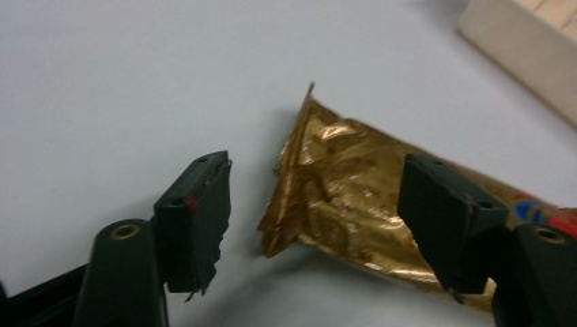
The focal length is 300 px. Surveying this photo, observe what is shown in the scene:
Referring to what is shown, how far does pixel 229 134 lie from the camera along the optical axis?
6.19 inches

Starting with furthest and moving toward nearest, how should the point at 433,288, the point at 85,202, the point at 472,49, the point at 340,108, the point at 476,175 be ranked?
the point at 472,49 → the point at 340,108 → the point at 476,175 → the point at 85,202 → the point at 433,288

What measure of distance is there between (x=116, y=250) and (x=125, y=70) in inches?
5.38

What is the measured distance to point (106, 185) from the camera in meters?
0.125

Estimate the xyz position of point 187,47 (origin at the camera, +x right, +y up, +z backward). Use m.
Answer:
(-0.065, 0.074, -0.188)

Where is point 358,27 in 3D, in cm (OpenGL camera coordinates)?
(6.2, 12.0, -26.0)

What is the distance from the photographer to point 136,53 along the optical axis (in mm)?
172

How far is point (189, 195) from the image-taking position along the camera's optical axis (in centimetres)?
7.0

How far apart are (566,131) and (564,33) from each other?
0.263 ft

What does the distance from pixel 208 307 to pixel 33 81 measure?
0.454ft

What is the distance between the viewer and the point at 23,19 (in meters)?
0.164

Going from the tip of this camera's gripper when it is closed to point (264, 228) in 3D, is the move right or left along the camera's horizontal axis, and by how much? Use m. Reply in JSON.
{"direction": "left", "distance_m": 0.019}

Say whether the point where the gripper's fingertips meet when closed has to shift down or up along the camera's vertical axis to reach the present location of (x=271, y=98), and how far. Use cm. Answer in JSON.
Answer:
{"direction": "up", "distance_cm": 4.7}

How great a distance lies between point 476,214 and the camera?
67 mm

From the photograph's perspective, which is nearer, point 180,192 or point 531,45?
point 180,192

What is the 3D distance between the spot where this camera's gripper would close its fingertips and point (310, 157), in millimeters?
26

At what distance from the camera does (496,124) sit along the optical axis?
0.754ft

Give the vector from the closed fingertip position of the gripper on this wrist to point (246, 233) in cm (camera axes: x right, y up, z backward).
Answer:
(-2.8, -2.3, -1.6)

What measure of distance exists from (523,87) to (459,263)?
0.950ft

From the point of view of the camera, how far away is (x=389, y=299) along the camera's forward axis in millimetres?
129

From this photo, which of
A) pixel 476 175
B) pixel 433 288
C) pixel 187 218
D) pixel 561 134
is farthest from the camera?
pixel 561 134

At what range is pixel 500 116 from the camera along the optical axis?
23.8cm

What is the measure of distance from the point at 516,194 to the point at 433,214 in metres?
0.111

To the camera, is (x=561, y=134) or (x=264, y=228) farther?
(x=561, y=134)

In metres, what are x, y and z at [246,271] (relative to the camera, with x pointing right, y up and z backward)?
(-0.017, -0.044, -0.120)

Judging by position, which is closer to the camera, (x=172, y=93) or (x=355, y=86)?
(x=172, y=93)

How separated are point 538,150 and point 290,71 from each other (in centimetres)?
19.8
